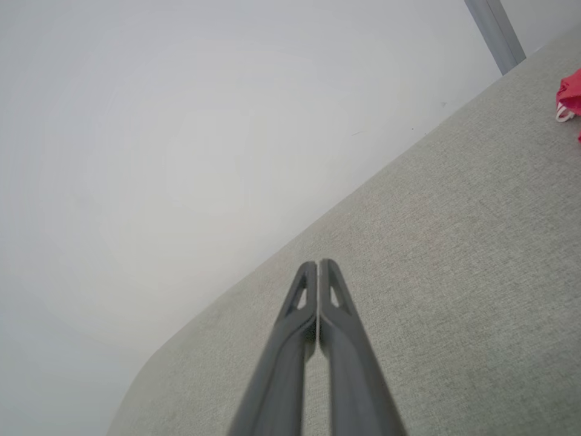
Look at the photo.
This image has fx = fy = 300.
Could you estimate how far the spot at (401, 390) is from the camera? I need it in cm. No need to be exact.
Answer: Close to 18 cm.
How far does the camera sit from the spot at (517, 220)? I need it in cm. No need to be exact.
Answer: About 19 cm from the camera.
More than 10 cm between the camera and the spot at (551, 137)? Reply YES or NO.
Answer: YES.
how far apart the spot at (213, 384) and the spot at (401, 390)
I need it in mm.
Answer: roughly 242 mm
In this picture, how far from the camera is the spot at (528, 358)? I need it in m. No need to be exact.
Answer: That's 0.14 m.
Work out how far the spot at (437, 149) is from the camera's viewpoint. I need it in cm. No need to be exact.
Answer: It's about 32 cm away.
